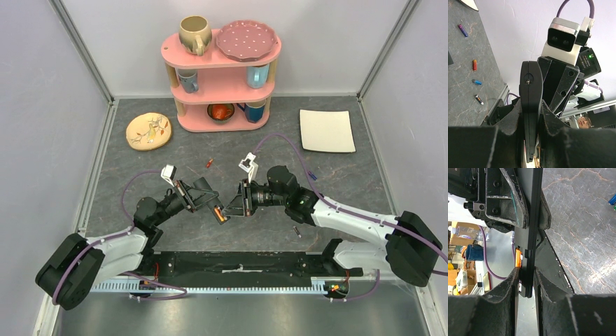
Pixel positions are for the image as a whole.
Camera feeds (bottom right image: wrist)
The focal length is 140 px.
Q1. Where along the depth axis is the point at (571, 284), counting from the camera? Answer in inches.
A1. 12.1 in.

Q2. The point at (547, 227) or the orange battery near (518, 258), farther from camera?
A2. The orange battery near (518, 258).

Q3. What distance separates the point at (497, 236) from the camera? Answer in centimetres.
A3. 66.0 cm.

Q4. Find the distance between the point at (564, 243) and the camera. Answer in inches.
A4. 13.2 in.

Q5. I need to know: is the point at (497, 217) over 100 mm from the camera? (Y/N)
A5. Y.

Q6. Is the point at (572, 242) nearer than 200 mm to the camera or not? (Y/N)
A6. N.

